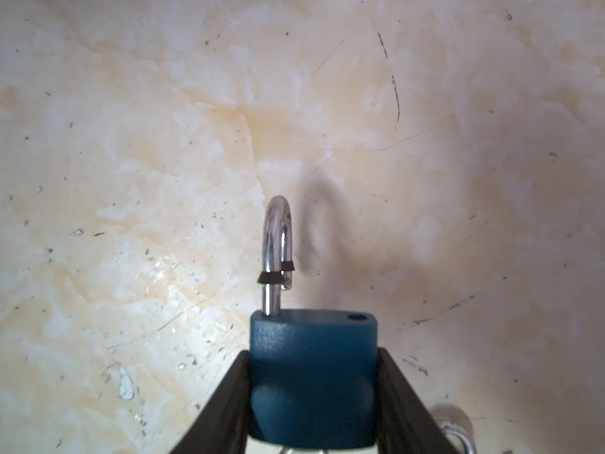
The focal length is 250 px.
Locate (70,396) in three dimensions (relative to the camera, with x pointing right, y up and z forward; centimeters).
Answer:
(-12.8, -8.8, 14.5)

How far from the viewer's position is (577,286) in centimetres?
14.0

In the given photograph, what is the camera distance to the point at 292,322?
0.283 feet

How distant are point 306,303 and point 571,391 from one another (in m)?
0.154

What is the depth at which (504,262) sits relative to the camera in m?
0.140

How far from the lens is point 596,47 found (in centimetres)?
13.9

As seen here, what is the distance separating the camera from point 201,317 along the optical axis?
0.143m

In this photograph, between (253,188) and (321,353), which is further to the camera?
(253,188)

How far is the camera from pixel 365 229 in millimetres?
141

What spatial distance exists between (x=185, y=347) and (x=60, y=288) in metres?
0.077

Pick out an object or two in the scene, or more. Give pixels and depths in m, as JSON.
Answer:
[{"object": "steel shackle", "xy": [278, 244], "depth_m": 0.097}, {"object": "dark blue padlock", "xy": [312, 373], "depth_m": 0.084}]

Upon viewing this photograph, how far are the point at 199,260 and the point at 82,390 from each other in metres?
0.093

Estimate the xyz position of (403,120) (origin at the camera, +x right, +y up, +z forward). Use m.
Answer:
(0.057, 0.056, 0.141)

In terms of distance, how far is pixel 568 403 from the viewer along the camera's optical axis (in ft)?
0.459

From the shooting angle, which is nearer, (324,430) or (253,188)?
(324,430)

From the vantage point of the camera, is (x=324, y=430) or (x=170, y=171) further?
(x=170, y=171)

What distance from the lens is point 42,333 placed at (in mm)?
145

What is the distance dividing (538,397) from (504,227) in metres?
0.090
